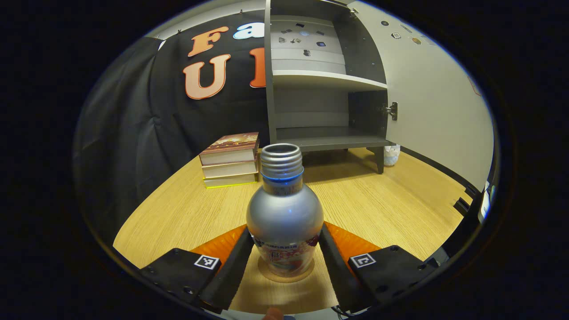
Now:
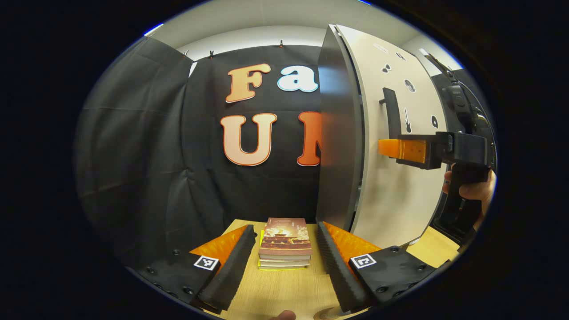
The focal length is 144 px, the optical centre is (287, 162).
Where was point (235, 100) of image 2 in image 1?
[195, 53]
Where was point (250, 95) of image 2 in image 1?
[208, 47]
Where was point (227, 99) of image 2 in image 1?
[189, 54]
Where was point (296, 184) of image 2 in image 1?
[250, 107]
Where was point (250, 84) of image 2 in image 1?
[209, 41]
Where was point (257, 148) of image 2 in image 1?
[214, 81]
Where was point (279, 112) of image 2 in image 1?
[233, 52]
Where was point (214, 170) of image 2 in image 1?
[178, 113]
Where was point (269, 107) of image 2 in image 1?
[224, 51]
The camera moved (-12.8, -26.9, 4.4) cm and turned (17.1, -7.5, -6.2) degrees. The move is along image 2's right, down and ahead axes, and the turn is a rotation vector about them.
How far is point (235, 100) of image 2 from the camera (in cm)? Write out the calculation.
Same point in image 1: (195, 53)
Lens distortion: too large to triangulate
Estimated depth ≈ 76.0 cm
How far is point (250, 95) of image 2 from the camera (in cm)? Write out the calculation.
Same point in image 1: (208, 47)
Lens distortion: too large to triangulate
Estimated depth ≈ 75.8 cm
